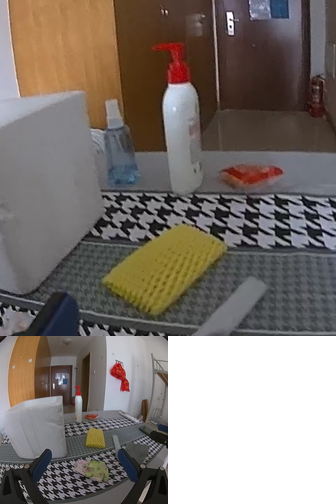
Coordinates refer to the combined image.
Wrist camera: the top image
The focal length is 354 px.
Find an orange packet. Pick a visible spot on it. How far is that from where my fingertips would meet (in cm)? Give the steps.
Where the fingertips would meet: pixel (214, 295), depth ≈ 12.9 cm
Orange packet: pixel (249, 175), depth ≈ 47.4 cm
Ahead = object depth - fingertip depth = 47.4 - 12.9 = 34.5 cm
Right of the fingertips ≈ 5.1 cm
Down from the fingertips ≈ -6.7 cm
Distance = sqrt(ahead^2 + right^2 + down^2) = sqrt(34.5^2 + 5.1^2 + (-6.7)^2) = 35.5 cm
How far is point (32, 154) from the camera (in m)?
0.297
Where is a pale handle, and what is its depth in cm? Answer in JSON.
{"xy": [239, 307], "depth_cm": 27.6}
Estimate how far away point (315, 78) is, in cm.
351.2
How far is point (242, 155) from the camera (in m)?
0.597
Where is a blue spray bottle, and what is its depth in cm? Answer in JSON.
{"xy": [116, 151], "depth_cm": 50.1}
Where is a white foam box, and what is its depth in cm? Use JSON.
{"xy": [3, 185], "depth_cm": 26.3}
